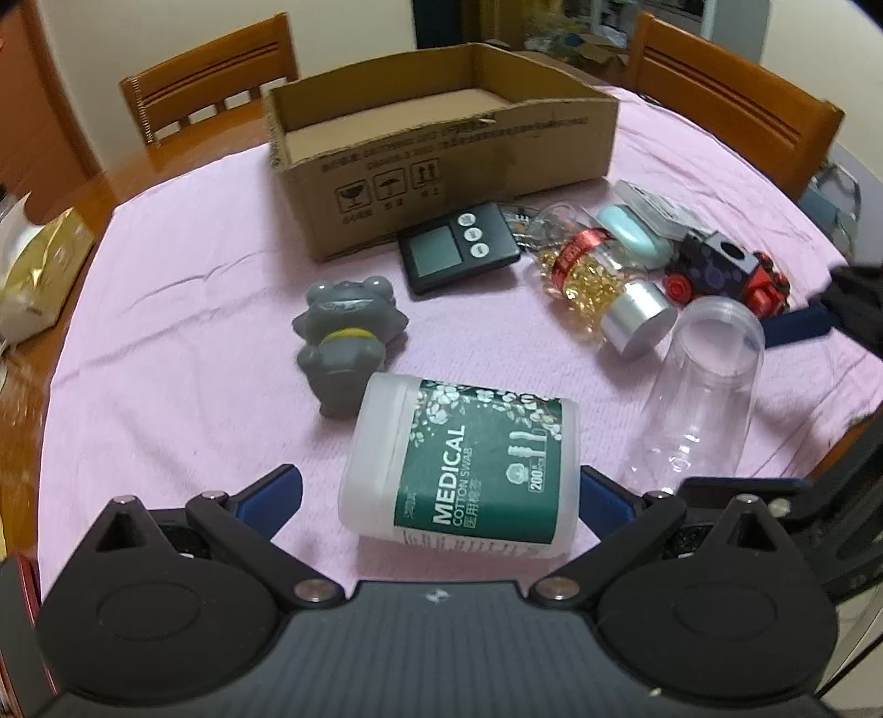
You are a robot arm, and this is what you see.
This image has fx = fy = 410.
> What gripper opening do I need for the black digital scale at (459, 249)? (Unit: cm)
approximately 6.9cm
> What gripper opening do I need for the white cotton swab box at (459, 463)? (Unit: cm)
approximately 7.7cm
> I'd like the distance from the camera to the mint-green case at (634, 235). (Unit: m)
approximately 0.232m
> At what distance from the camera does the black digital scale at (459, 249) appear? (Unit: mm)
approximately 238mm
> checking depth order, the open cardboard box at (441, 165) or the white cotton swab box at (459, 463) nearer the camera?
the white cotton swab box
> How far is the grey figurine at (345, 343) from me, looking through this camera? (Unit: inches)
approximately 7.1in
